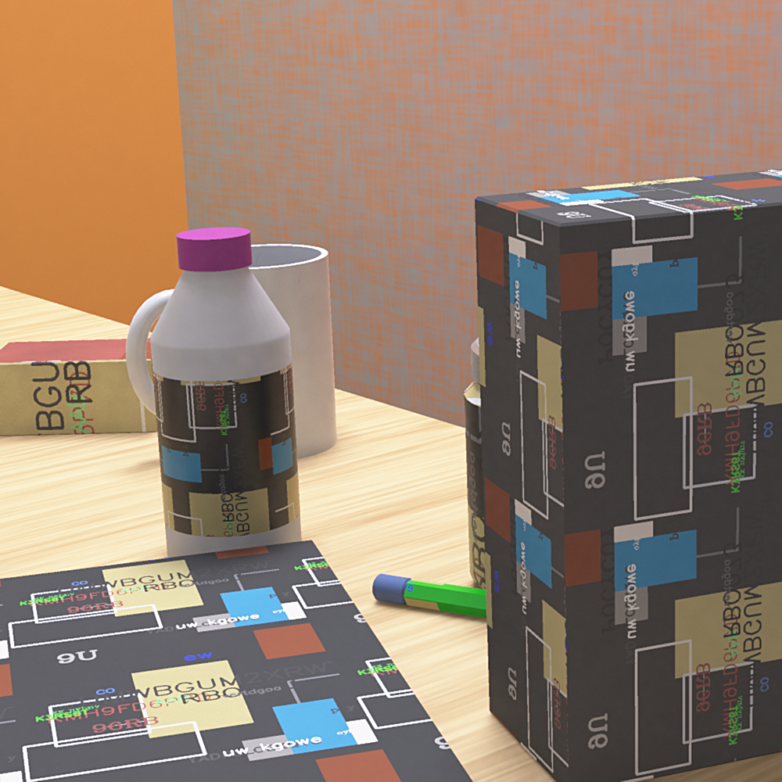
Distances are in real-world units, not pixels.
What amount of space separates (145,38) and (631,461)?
8.896 ft

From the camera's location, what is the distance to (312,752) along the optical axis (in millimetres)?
514

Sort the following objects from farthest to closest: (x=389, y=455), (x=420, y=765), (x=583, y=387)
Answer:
1. (x=389, y=455)
2. (x=420, y=765)
3. (x=583, y=387)

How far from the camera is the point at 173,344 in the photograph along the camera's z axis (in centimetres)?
68.1

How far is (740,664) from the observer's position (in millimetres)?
511

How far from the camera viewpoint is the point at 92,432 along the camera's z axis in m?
0.910

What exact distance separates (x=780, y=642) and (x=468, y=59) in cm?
70.4

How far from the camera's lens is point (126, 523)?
764 millimetres

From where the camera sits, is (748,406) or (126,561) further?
(126,561)

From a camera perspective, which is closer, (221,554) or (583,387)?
(583,387)

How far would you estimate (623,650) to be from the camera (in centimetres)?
49.6

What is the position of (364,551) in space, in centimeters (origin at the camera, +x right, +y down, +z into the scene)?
(-1.1, 6.7, 71.5)

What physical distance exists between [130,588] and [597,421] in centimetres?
24.8

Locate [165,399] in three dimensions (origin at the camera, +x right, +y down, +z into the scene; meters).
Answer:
(-0.091, 0.004, 0.691)

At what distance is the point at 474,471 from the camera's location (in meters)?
0.645

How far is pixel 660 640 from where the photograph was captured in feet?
1.640

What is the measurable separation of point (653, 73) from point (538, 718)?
584 millimetres
